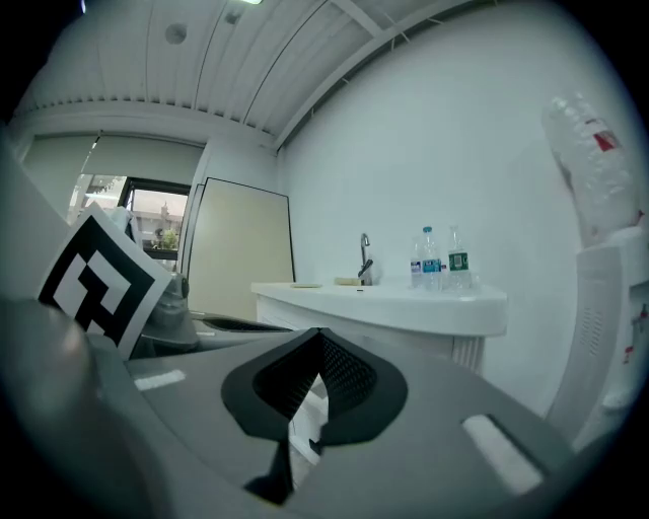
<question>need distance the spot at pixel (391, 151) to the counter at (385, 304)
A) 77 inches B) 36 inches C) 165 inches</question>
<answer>B) 36 inches</answer>
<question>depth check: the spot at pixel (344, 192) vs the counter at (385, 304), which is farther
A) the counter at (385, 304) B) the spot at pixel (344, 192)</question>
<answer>B) the spot at pixel (344, 192)</answer>
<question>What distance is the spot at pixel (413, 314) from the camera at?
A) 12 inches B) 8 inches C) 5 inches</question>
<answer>B) 8 inches</answer>
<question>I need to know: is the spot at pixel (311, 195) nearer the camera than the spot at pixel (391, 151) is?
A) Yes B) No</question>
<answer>B) No</answer>
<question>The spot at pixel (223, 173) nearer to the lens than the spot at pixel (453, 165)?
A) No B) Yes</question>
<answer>A) No</answer>
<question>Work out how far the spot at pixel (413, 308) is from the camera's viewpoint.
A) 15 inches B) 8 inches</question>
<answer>B) 8 inches</answer>
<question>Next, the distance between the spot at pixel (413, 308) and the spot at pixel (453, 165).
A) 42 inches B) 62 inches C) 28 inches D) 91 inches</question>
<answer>C) 28 inches</answer>
